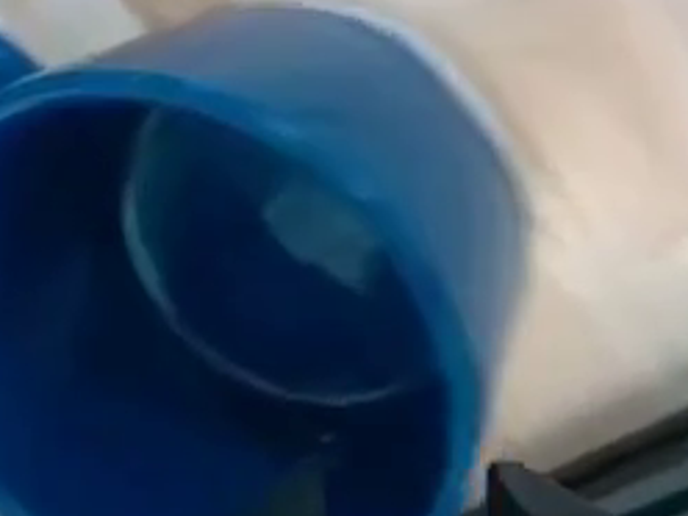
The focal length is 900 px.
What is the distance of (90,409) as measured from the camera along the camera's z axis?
0.20m

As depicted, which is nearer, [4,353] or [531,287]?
[4,353]

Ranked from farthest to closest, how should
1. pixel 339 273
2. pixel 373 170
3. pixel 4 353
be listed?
1. pixel 339 273
2. pixel 4 353
3. pixel 373 170

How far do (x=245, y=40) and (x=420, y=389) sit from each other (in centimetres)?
9.3

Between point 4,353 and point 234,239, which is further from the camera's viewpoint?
point 234,239

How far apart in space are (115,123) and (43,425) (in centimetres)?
7.0

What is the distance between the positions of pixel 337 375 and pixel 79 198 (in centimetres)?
7.5

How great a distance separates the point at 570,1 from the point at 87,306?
0.409ft

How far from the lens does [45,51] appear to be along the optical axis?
9.08 inches

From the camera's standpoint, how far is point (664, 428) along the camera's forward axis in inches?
8.50

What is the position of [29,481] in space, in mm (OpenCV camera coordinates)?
(-61, 43, 173)

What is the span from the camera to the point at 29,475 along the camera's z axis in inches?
6.83

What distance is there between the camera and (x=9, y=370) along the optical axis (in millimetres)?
182

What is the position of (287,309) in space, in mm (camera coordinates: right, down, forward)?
(-14, 13, 229)

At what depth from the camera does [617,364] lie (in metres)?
0.22

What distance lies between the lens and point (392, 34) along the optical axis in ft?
0.67

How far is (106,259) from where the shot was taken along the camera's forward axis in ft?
0.72

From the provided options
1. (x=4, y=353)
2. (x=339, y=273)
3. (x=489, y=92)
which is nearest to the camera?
(x=4, y=353)

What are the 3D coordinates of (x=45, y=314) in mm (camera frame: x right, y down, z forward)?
(-65, 13, 196)

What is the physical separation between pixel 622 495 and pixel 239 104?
0.14m

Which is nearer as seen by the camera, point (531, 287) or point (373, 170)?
point (373, 170)

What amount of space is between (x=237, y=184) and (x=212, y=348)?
42 millimetres

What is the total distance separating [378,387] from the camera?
0.733 feet
